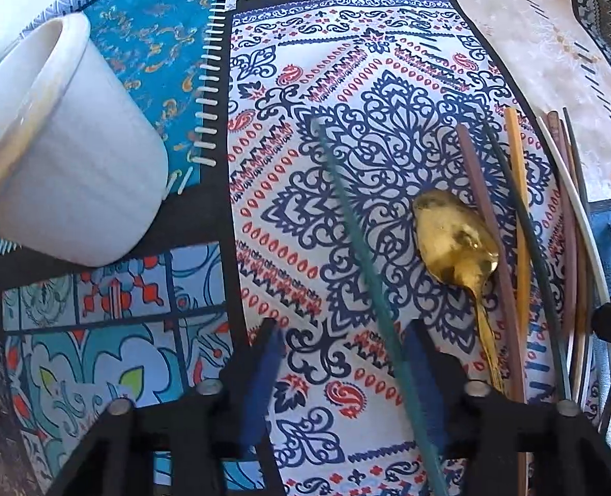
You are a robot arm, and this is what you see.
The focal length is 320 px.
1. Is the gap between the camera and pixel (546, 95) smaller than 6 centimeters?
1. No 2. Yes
1. No
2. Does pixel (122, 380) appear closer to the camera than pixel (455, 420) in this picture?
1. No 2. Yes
1. No
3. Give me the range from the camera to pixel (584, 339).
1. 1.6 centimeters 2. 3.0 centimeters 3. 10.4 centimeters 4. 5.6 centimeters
3. 10.4 centimeters
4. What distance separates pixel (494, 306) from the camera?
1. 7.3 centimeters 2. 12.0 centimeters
2. 12.0 centimeters
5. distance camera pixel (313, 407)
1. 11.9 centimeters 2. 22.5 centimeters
1. 11.9 centimeters
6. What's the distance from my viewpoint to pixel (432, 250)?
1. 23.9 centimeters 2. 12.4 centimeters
2. 12.4 centimeters
